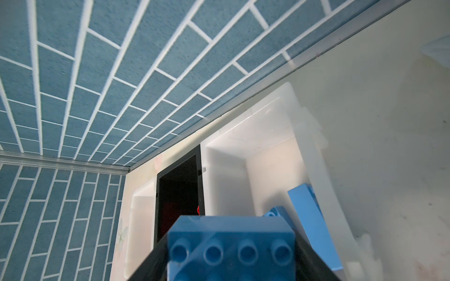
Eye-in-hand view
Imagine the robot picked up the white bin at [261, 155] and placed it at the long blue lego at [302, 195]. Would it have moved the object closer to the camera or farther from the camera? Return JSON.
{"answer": "closer"}
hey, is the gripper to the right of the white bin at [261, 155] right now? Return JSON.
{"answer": false}
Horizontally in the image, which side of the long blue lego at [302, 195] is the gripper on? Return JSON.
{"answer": "left"}
